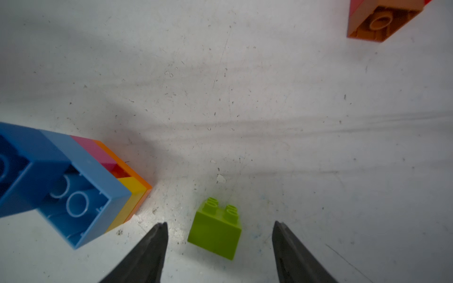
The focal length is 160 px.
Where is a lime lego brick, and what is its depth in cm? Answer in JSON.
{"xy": [216, 229], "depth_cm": 10.4}
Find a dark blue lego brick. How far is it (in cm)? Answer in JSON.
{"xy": [33, 163], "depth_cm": 7.6}
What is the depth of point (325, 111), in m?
0.139
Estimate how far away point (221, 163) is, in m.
0.138
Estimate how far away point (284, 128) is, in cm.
13.9
